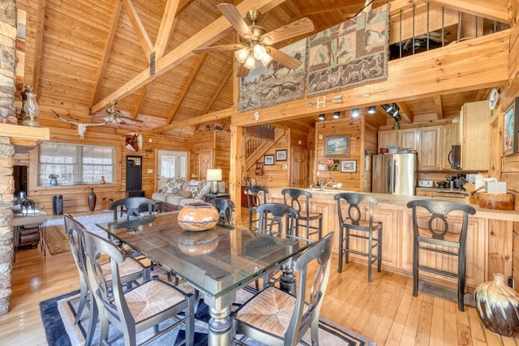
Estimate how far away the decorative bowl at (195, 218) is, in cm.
202.3
